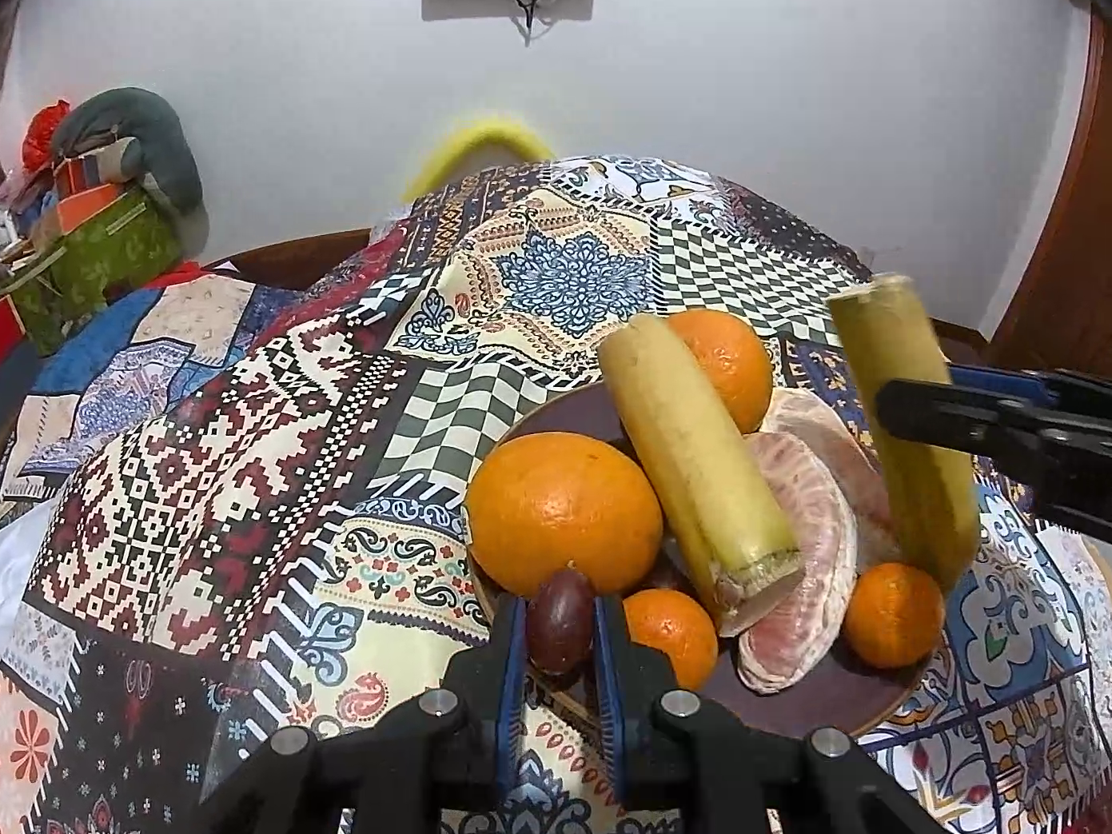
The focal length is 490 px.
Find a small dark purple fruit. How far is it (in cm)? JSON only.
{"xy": [559, 621], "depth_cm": 11.5}
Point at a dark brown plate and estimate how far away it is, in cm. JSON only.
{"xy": [826, 701], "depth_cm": 12.8}
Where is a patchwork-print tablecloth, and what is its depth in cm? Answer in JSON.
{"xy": [187, 480], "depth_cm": 17.9}
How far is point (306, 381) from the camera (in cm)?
21.5
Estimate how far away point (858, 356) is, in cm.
13.1
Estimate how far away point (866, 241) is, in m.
1.301
